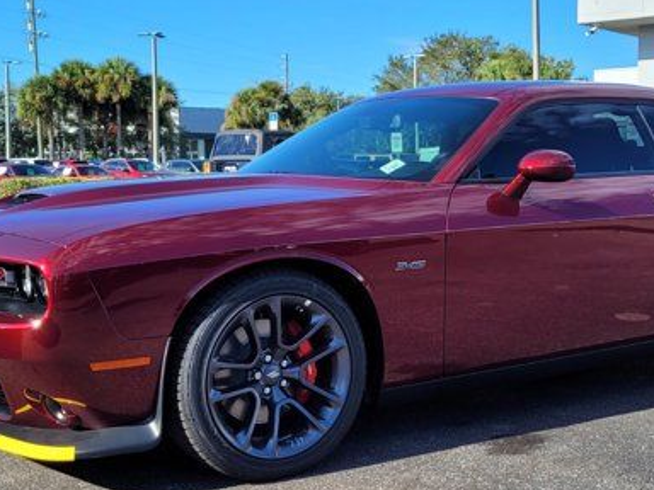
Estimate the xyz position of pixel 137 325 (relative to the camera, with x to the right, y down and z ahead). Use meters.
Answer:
(-0.60, 0.26, 3.11)

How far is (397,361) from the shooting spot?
11.9 feet

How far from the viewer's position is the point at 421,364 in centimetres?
368

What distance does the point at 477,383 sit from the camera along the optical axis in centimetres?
387

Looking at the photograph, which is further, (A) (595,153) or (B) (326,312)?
(A) (595,153)

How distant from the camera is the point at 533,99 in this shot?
4195 millimetres

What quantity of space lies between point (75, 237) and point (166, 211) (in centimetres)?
35

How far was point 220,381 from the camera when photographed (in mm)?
3316

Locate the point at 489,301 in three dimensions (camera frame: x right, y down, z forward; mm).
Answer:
(642, 225, 3782)

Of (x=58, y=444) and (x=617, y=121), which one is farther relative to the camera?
(x=617, y=121)

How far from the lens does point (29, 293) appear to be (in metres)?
3.13

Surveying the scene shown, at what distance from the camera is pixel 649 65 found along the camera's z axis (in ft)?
68.4

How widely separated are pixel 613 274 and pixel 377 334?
1.20 meters

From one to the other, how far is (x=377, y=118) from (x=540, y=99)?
29.8 inches

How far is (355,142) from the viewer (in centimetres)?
438

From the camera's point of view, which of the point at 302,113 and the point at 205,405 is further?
the point at 302,113

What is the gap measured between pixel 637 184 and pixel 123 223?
92.0 inches

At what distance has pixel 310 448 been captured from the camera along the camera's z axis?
346 cm

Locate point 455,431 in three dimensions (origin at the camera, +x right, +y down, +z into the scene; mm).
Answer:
(540, 783, 4015)

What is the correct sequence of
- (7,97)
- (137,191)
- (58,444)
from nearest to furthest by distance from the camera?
1. (58,444)
2. (137,191)
3. (7,97)

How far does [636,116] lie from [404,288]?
1.69 meters

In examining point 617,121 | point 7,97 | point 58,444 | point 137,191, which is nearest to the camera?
point 58,444

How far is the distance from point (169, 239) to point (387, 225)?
0.83 m
